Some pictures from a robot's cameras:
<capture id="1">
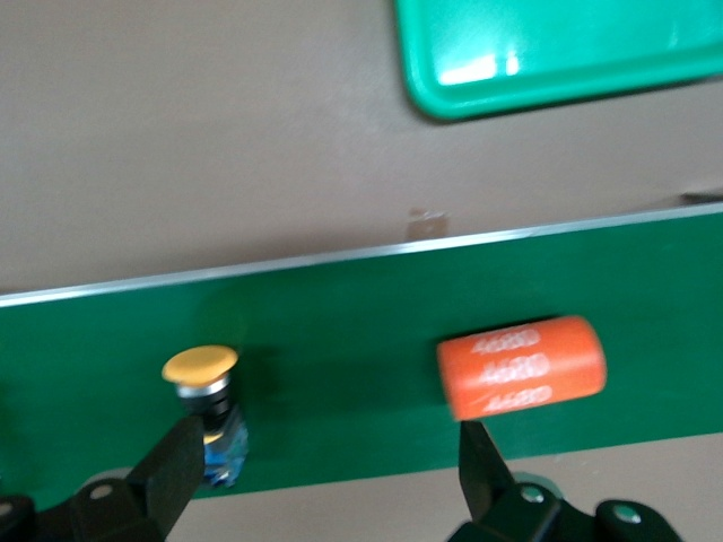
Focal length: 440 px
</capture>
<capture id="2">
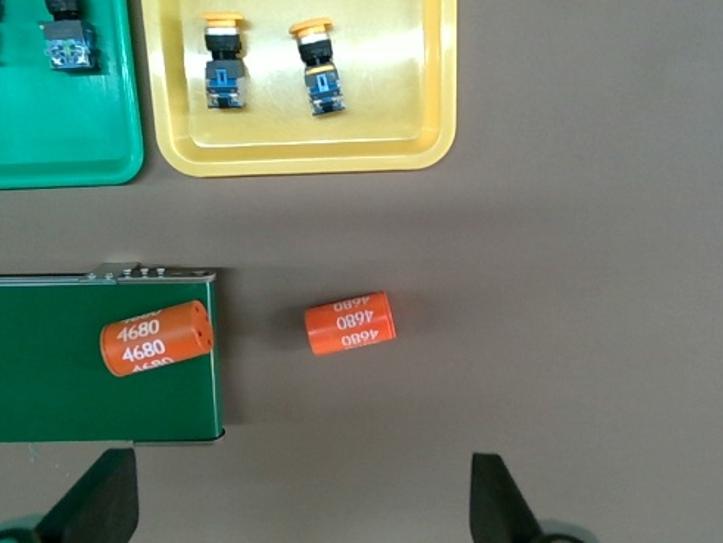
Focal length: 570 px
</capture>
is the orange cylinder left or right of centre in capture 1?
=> right
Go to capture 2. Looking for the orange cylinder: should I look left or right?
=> left
